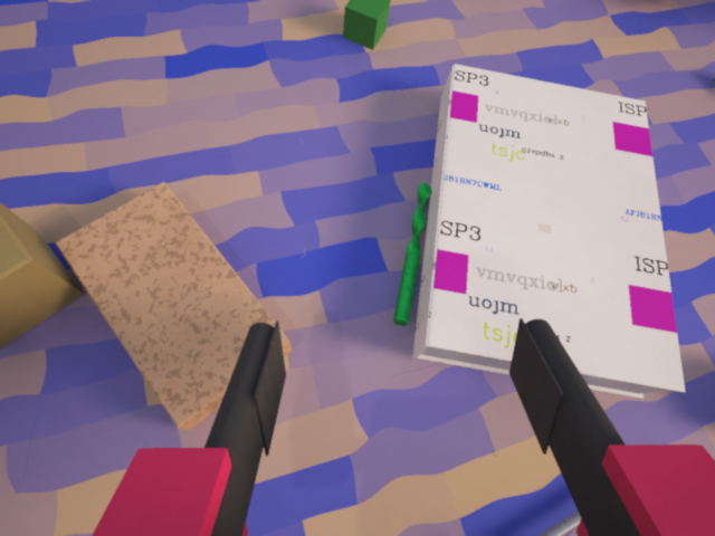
The cube at (365, 21) appears at a camera distance of 283 millimetres.
By my estimate, the box at (168, 299) is 198 millimetres from the camera.
Along the camera's viewing axis, the book at (546, 232) is 222 millimetres out.
Straight-line distance, the box at (168, 299) to the spot at pixel (474, 440): 158 millimetres.
From where the picture was taken, the spot at pixel (219, 87) is about 274 millimetres away.
